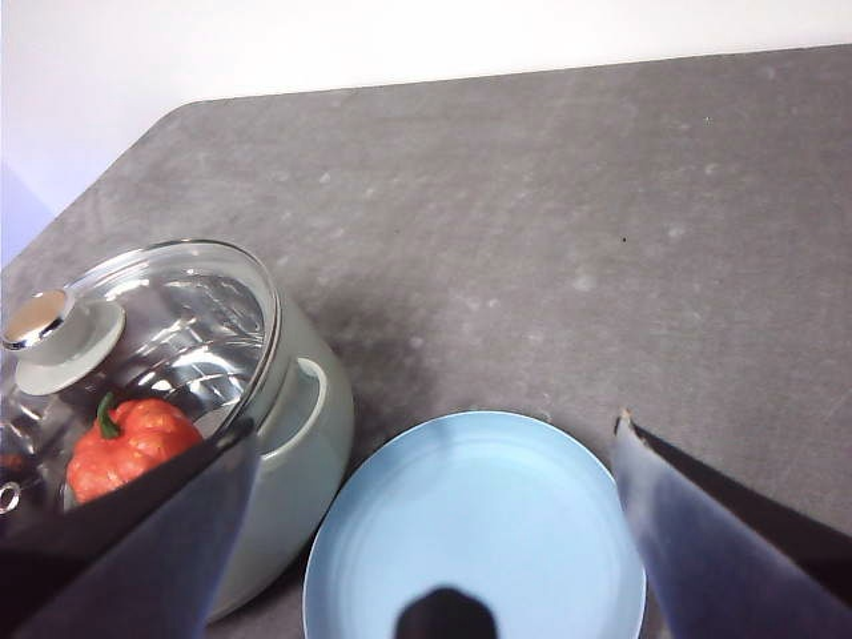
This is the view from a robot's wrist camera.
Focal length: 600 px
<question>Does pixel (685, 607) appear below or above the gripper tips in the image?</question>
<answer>below</answer>
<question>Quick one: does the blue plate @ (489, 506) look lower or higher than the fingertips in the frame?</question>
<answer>lower</answer>
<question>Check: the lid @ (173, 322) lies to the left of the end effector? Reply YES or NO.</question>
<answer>YES</answer>
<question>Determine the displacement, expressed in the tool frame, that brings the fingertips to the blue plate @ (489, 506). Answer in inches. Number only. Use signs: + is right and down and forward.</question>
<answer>1.4, 7.1, 7.9</answer>
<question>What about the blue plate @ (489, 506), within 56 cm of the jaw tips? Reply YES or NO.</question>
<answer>YES</answer>
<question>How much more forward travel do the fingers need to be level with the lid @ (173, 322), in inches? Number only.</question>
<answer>12.7</answer>
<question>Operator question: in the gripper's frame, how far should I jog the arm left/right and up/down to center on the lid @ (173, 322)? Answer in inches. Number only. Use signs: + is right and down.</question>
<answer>-8.0, 4.0</answer>
